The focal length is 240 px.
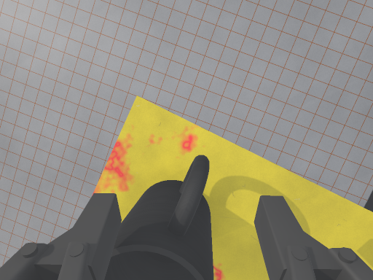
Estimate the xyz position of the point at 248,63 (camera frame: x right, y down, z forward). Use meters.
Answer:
(0.050, -0.061, 0.194)

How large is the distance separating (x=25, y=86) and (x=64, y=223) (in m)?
0.127

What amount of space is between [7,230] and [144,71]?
19.7 cm

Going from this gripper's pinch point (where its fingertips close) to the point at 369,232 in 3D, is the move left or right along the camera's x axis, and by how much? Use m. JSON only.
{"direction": "right", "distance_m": 0.151}

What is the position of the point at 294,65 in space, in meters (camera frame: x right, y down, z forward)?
(0.085, -0.059, 0.192)

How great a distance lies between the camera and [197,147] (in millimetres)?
205

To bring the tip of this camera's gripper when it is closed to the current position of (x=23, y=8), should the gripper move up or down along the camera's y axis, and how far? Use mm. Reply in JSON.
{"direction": "up", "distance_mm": 140}

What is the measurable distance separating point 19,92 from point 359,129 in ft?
0.939

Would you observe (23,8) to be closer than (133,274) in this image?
No

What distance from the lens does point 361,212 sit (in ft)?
0.657

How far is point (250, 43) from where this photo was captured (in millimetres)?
192

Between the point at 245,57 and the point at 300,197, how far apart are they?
0.407 ft

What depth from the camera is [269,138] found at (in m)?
0.200

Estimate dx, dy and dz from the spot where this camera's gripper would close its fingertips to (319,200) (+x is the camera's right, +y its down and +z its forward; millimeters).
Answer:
(109, 20, 95)

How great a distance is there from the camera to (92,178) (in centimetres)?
21.6

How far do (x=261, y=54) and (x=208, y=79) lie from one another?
0.151ft

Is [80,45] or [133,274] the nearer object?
[133,274]

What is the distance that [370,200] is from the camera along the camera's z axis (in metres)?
0.567

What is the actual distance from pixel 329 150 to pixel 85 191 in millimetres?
211

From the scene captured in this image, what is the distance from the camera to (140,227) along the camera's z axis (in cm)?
12.4

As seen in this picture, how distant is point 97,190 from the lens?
21.6 cm

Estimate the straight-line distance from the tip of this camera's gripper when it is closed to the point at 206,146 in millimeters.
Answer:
102

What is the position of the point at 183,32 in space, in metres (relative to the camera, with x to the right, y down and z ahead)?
(-0.003, -0.086, 0.195)

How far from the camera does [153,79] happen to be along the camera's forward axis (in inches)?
7.93
